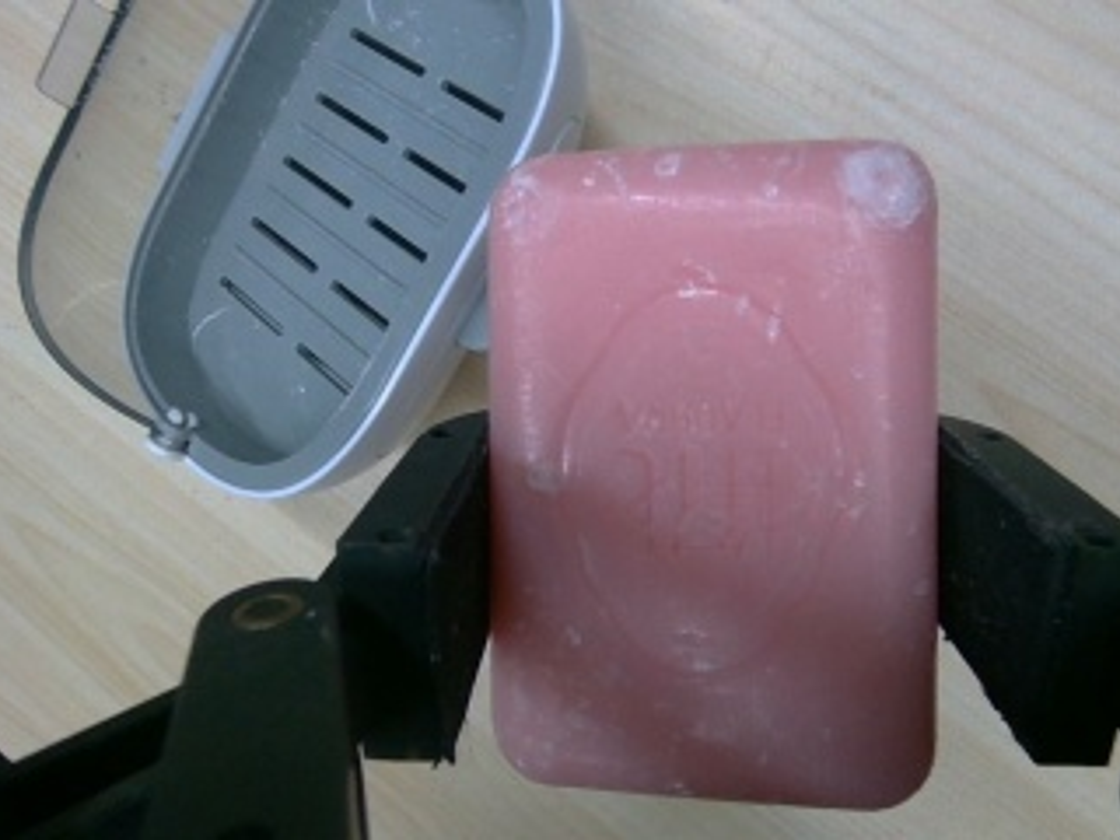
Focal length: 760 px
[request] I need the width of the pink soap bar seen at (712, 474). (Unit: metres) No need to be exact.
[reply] 0.05 m.
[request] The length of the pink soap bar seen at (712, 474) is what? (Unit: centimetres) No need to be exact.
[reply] 7 cm.
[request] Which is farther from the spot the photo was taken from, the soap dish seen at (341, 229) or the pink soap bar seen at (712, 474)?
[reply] The soap dish.
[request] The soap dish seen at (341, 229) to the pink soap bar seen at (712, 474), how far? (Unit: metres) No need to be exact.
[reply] 0.12 m.
